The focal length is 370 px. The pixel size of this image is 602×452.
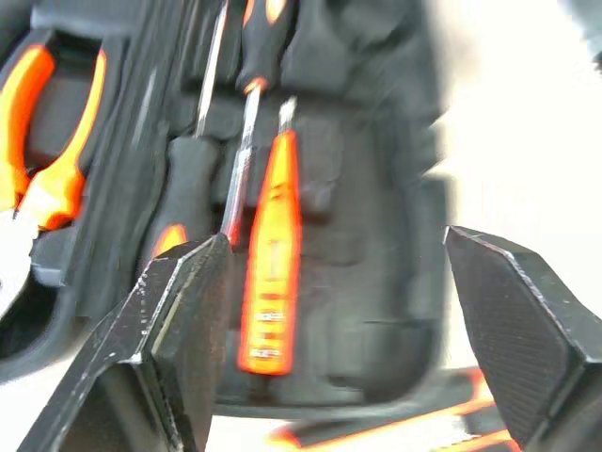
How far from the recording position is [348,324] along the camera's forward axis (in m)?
0.160

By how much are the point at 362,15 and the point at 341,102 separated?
57 millimetres

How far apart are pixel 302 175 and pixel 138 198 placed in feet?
0.233

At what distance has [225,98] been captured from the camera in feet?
0.586

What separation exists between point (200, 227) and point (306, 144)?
0.203 feet

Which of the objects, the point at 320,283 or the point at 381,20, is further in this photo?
the point at 381,20

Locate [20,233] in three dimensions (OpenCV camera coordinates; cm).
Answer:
(-11.2, 0.3, 14.5)

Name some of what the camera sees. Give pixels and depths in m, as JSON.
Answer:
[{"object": "open black moulded-plastic tool case", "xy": [376, 236], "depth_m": 0.176}]

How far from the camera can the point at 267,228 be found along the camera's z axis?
6.36 inches

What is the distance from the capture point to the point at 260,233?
0.161 m

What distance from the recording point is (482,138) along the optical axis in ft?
0.689

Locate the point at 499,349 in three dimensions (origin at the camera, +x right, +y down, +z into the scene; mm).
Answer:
(40, 25, 74)

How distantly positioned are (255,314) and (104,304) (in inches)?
2.23

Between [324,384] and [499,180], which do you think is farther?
[499,180]

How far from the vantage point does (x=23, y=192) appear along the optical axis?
15.7 cm

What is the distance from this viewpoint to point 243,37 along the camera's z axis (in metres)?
0.193

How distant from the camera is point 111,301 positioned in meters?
0.139
